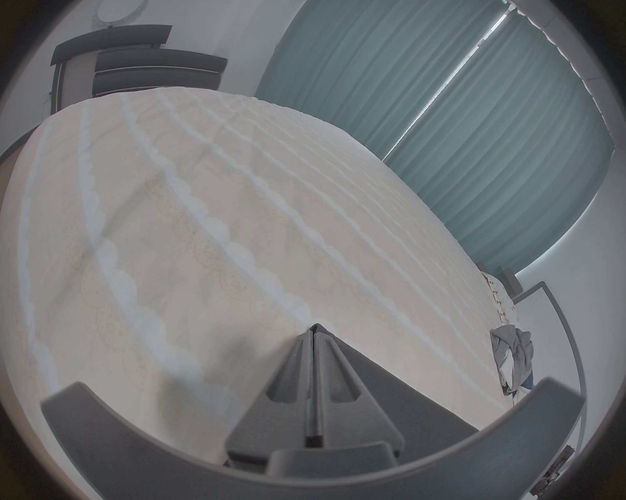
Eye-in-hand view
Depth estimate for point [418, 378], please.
It's about 133 mm away.

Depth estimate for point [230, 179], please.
It's about 162 mm away.

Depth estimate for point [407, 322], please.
It's about 176 mm away.

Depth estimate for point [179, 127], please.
It's about 167 mm away.

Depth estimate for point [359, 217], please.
It's about 259 mm away.

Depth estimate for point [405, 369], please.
It's about 133 mm away.

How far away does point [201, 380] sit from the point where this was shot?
Depth: 65 mm.

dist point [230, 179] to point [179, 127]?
~140 mm

